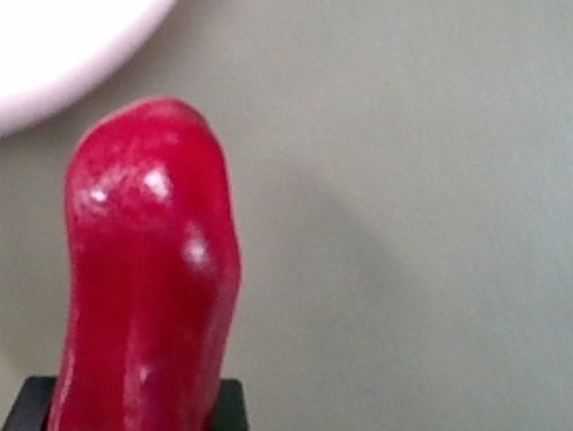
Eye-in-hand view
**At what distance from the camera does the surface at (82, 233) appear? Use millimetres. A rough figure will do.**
124

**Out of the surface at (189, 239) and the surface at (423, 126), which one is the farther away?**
surface at (423, 126)

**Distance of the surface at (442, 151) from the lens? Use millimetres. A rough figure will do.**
237

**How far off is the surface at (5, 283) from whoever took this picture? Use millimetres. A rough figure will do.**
255

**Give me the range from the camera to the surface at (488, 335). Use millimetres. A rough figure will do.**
253

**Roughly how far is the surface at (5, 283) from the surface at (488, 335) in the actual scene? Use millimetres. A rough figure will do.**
150

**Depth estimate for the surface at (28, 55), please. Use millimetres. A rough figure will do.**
219

